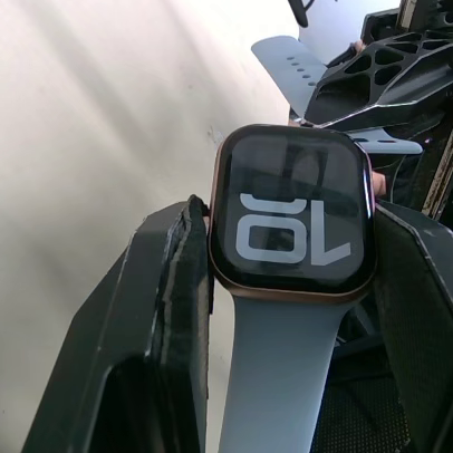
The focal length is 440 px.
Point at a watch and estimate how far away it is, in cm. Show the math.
Location: (290, 235)
Endpoints: (227, 288), (367, 288)
Size in pixels = 367 - 227 = 140 px
Real size: about 2.7 cm
Distance from the camera = focal length * real size / size in pixels = 440 * 2.7 / 140 = 8.5 cm
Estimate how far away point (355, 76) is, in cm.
13.0
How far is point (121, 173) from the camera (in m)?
0.160
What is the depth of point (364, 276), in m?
0.085
